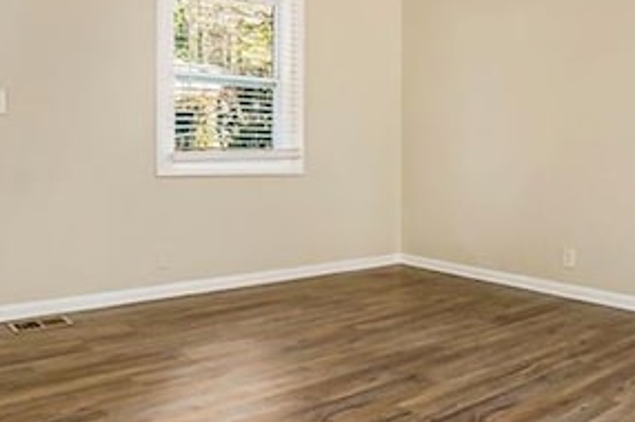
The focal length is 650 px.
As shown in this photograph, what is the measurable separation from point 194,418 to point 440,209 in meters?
3.39

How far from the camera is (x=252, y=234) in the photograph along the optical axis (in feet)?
16.0

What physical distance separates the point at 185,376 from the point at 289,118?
8.48ft

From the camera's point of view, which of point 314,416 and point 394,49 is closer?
point 314,416

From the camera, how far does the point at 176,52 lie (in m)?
4.42

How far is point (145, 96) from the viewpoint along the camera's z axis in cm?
424

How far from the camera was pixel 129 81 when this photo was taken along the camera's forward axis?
164 inches

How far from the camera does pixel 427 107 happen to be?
552 cm

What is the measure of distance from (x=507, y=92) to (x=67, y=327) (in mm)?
3426

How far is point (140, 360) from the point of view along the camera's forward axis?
125 inches

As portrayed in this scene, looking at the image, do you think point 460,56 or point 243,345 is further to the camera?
point 460,56

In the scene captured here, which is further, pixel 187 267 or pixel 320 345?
pixel 187 267

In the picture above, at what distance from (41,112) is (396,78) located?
3014mm

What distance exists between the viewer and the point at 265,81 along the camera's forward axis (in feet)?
16.2

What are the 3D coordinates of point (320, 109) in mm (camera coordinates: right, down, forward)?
(29, -823, 5180)

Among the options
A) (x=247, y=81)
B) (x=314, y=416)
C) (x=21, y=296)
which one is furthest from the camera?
(x=247, y=81)

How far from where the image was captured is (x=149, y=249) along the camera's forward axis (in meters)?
4.37

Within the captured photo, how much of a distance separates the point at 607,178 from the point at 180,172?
2.87 meters

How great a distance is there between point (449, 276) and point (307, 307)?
153 centimetres

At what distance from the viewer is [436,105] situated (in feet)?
17.8

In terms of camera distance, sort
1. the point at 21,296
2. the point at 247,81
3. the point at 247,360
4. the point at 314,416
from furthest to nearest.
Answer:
the point at 247,81 → the point at 21,296 → the point at 247,360 → the point at 314,416

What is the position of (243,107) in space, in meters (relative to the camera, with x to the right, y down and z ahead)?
(-0.55, -0.78, 4.84)

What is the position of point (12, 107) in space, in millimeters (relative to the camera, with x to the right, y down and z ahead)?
(-1750, -603, 3750)
